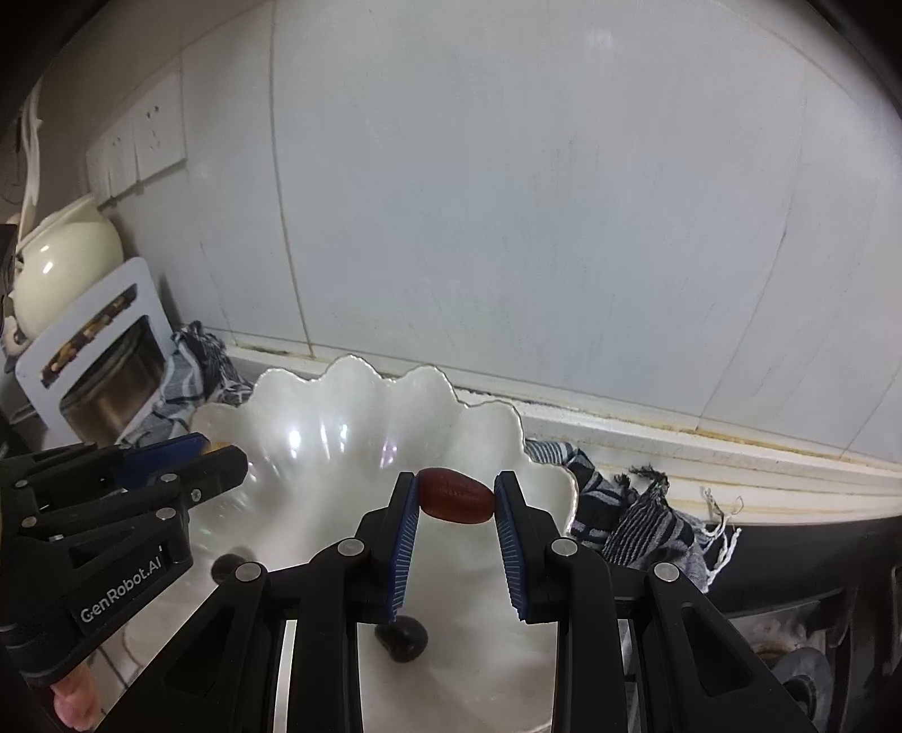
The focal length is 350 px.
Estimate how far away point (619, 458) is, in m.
0.263
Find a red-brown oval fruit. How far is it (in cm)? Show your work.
Location: (456, 497)
Edge pixels: (451, 522), (459, 472)
Size in the image = sqrt((459 - 451)^2 + (522 - 472)^2) = 51 px
True size: about 1.9 cm
Distance from the camera = focal length * true size / size in the image = 350 * 1.9 / 51 = 13.0 cm
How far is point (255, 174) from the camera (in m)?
0.185
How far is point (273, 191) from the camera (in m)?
0.193
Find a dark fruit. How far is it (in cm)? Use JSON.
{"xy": [401, 637], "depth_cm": 15.0}
